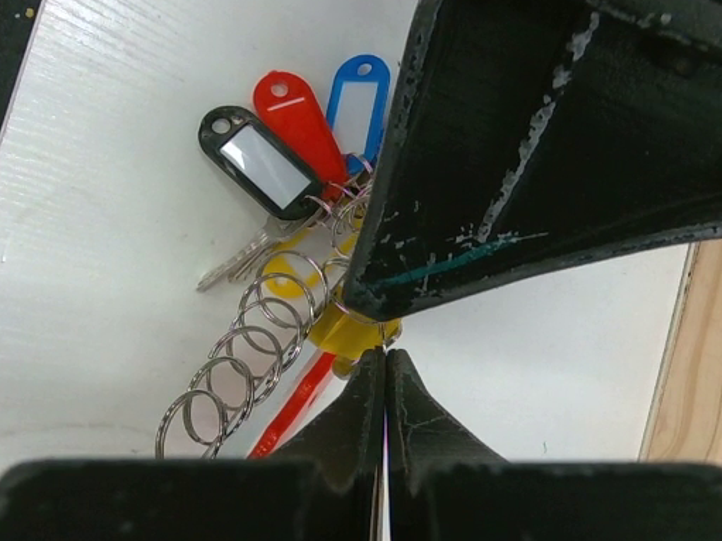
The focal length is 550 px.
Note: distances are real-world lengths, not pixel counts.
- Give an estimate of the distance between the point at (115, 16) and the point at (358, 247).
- 11.6 cm or so.
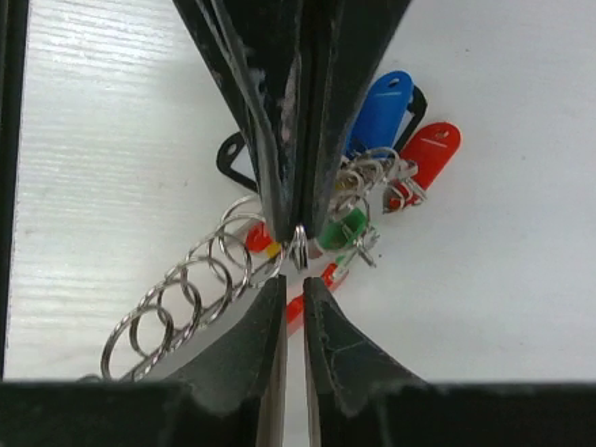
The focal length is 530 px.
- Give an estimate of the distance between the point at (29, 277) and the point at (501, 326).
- 21.6 cm or so.
